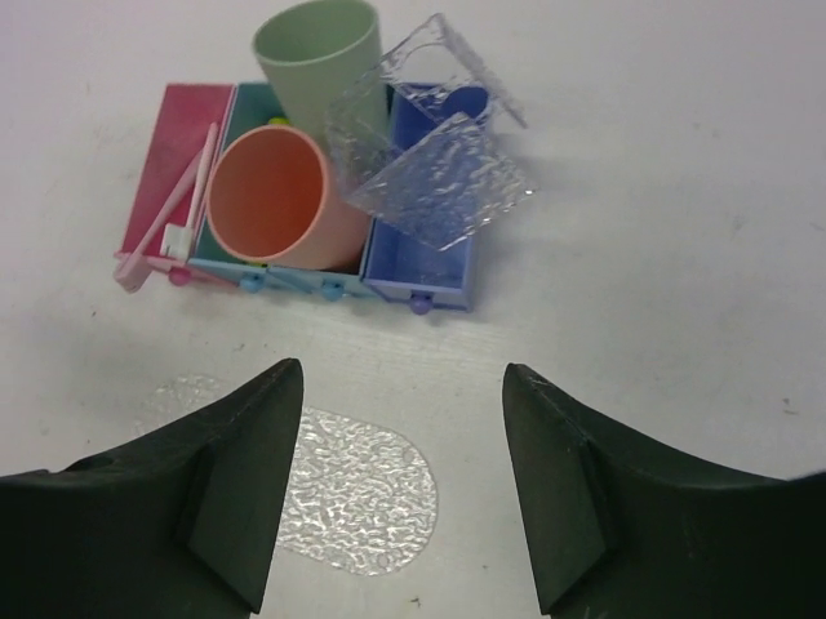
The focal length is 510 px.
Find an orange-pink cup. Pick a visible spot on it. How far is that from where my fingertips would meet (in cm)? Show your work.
Where the fingertips would meet: at (400, 371), depth ≈ 14.9 cm
Orange-pink cup: at (276, 209), depth ≈ 36.6 cm
Ahead = object depth - fingertip depth = 36.6 - 14.9 = 21.7 cm
Right of the fingertips ≈ -9.3 cm
Down from the fingertips ≈ -8.9 cm
Total distance = sqrt(ahead^2 + right^2 + down^2) = sqrt(21.7^2 + (-9.3)^2 + (-8.9)^2) = 25.2 cm
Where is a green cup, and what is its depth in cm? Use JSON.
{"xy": [316, 45], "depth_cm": 37.9}
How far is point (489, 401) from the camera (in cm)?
41.0
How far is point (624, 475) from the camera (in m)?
0.066
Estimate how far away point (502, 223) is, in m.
0.435
